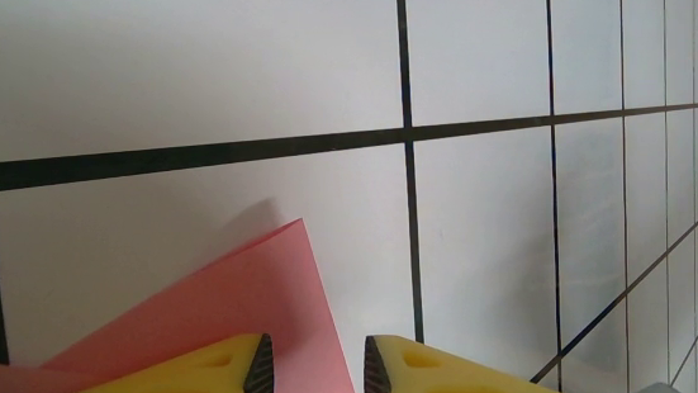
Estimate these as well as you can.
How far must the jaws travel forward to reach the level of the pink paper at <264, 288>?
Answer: approx. 0.5 in
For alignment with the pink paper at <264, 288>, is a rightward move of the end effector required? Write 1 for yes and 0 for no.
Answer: 0
